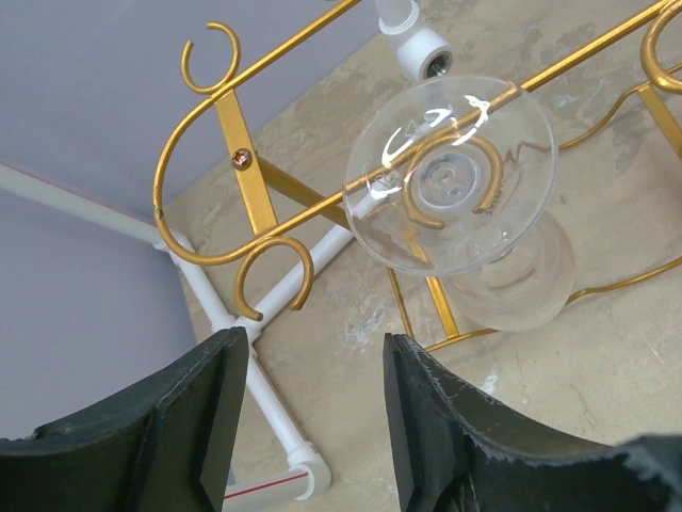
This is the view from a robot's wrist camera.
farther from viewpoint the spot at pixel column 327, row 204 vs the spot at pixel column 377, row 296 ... the spot at pixel column 377, row 296
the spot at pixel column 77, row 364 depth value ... 48 centimeters
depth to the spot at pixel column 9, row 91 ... 50 centimeters
